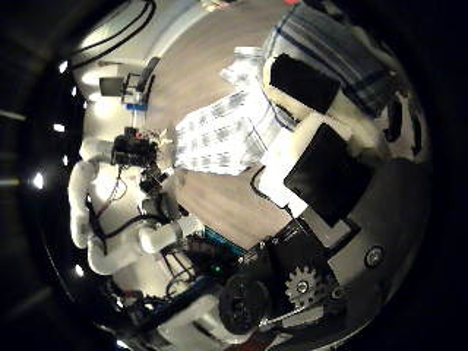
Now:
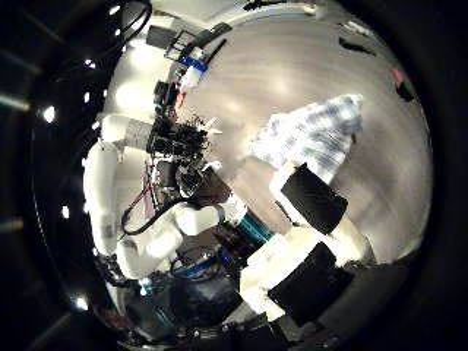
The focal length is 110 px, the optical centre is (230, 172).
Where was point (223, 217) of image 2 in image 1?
[179, 231]
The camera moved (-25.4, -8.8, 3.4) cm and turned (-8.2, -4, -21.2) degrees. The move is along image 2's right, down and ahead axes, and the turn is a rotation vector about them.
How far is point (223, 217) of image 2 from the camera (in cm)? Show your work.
Same point in image 1: (179, 231)
Lens distortion: too large to triangulate
Estimated depth ≈ 48.4 cm
